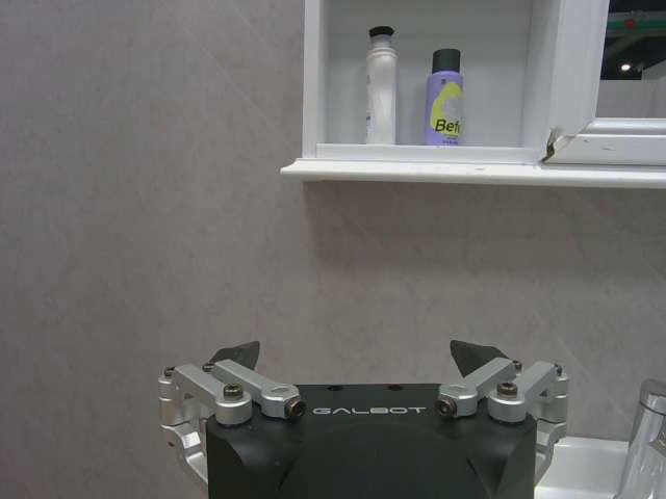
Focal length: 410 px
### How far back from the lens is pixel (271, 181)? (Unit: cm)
Somewhere near 60.2 centimetres.

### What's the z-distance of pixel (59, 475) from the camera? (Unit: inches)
Close to 28.8 inches.

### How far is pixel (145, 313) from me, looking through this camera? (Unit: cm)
That's 66.1 centimetres.

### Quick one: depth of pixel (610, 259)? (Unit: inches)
Somewhere near 21.6 inches.

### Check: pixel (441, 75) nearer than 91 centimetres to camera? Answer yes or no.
Yes

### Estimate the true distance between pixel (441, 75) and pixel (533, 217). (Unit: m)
0.227 metres

